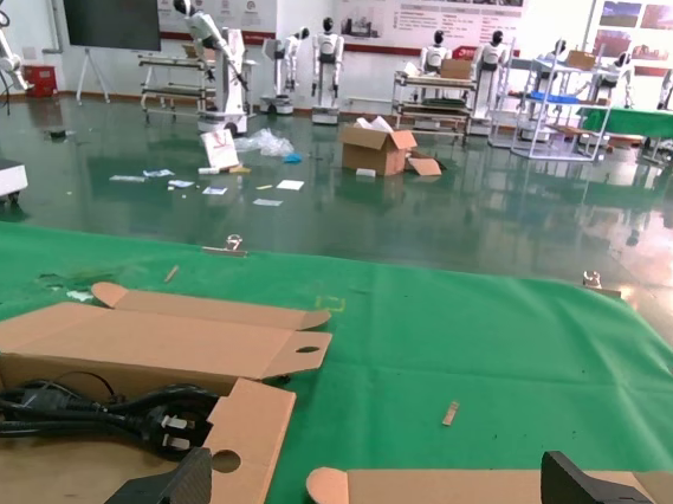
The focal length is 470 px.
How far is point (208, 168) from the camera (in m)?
3.859
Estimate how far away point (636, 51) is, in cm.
493.7
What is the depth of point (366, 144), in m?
3.948
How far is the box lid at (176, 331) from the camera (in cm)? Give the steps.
Actual size ≈ 32.1 cm
Opposite edges: (21, 315), (327, 348)
Size in the image = √((327 − 21)² + (348 − 315)²) = 308 px
Distance from the camera = focal length × actual size ÷ size in the image = 470 × 32.1 ÷ 308 = 49.0 cm
